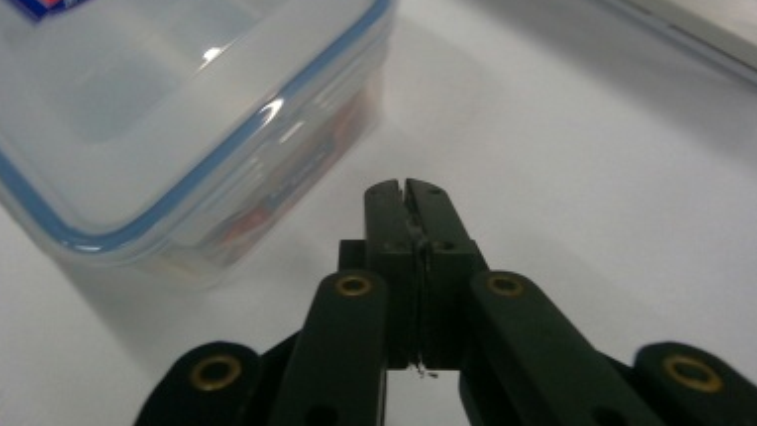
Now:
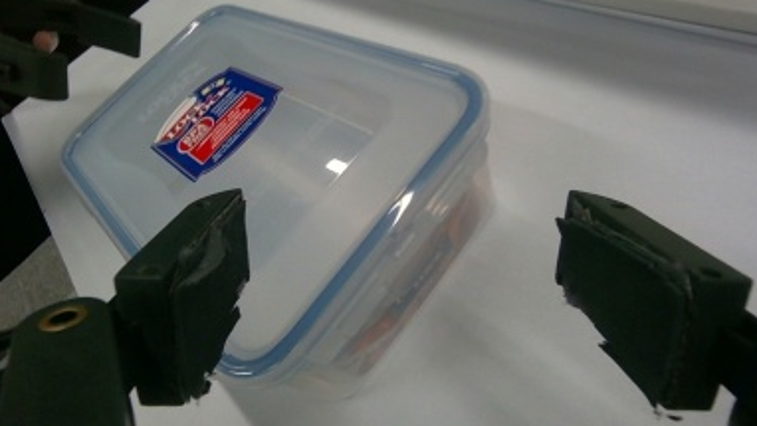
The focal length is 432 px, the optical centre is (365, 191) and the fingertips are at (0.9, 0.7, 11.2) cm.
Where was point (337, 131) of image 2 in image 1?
[218, 7]
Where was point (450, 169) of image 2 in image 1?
[347, 62]
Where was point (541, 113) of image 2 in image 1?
[442, 33]
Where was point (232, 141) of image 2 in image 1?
out of view
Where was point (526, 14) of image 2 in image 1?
out of view
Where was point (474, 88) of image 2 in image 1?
out of view
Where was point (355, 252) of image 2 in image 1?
[236, 132]
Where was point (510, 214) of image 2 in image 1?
[396, 128]
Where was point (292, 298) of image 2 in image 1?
[157, 174]
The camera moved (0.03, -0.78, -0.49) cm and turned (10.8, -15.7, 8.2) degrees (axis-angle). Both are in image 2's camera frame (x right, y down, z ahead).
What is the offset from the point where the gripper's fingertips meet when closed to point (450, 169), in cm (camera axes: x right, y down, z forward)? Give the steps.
Match in image 1: (347, 62)
Lens distortion: small
Without the rotation = (347, 62) rotated by (-10.8, 15.7, -8.2) degrees = (453, 141)
Disparity in y = 141 - 169 = -28 px
Pixels from centre = 141 - 191 = -50 px
Depth = (focal length × move down - pixels from centre × move ahead) / disparity = (432 × (-0.78) - (-50) × (-0.49)) / (-28) = (-336.96 - 24.5) / (-28) = -361.46 / (-28) = 12.9 cm
Right of the camera = (x - centre x) × depth / focal length = (450 - 365) × 12.9 / 432 = 2.5 cm
Down from the camera = (y - centre y) × depth / focal length = (169 - 191) × 12.9 / 432 = -0.7 cm
From the fingertips = (right, down, depth) - fingertips = (2.5, -0.7, 12.9) - (0.9, 0.7, 11.2) = (1.6, -1.4, 1.7) cm
Between the fingers? no
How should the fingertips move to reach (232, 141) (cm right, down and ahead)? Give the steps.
Match in image 1: out of view, so can't triangulate
Depth by eye ≈ 16.7 cm
Right of the camera = (x - centre x) × depth / focal length = (232 - 365) × 16.7 / 432 = -5.1 cm
Down from the camera = (y - centre y) × depth / focal length = (141 - 191) × 16.7 / 432 = -1.9 cm
From the fingertips = (right, down, depth) - fingertips = (-5.1, -1.9, 16.7) - (0.9, 0.7, 11.2) = (-6.0, -2.6, 5.5) cm
Between the fingers? no
